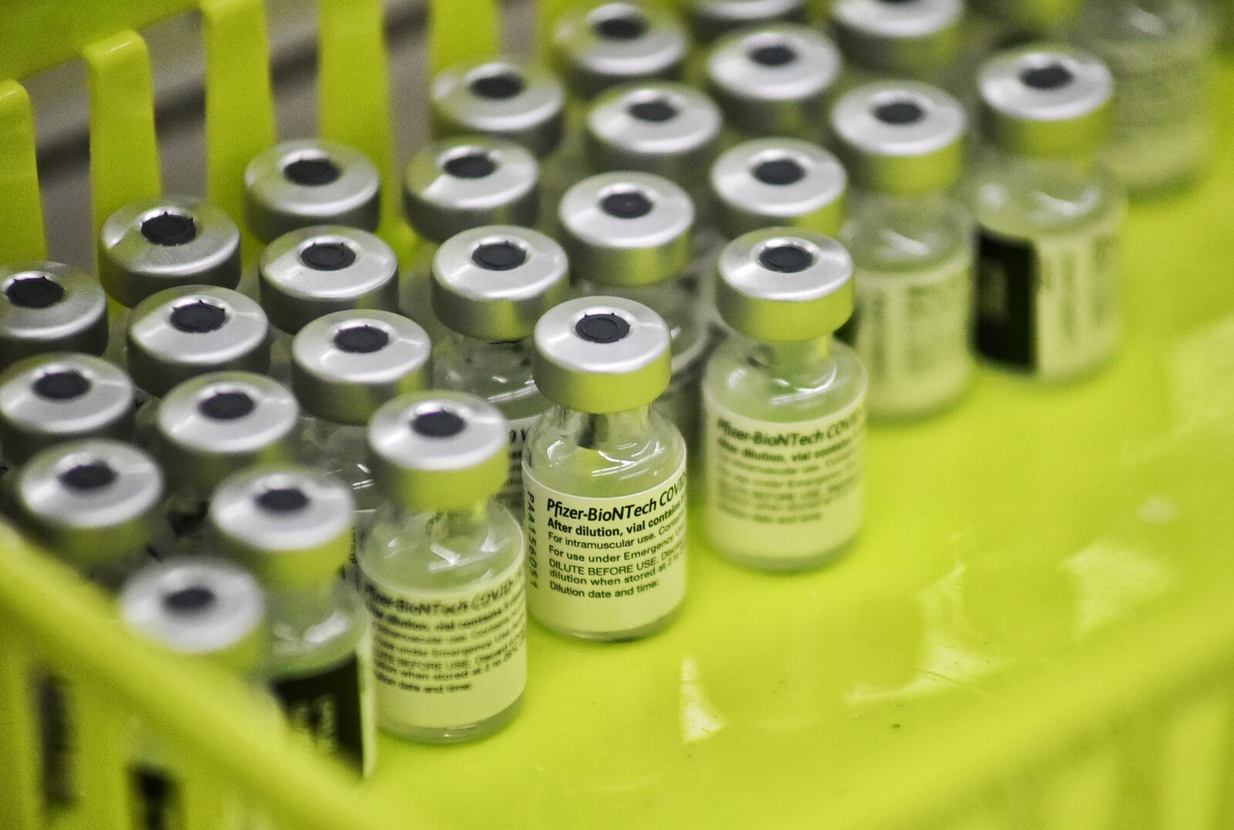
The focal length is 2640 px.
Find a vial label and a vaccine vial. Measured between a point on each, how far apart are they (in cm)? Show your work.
Vial label: pixel (605, 556), depth ≈ 27.2 cm
Vaccine vial: pixel (444, 572), depth ≈ 25.9 cm
Difference across the image ≈ 1.6 cm
Depth difference = 27.2 − 25.9 = 1.3 cm
Distance = √(difference across the image² + depth difference²) = √(1.6² + 1.3²) = 2.1 cm
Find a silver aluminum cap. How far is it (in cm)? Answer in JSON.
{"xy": [90, 501], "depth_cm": 24.0}
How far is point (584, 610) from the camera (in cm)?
27.8
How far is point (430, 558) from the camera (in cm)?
26.0
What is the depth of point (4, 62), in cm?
26.8
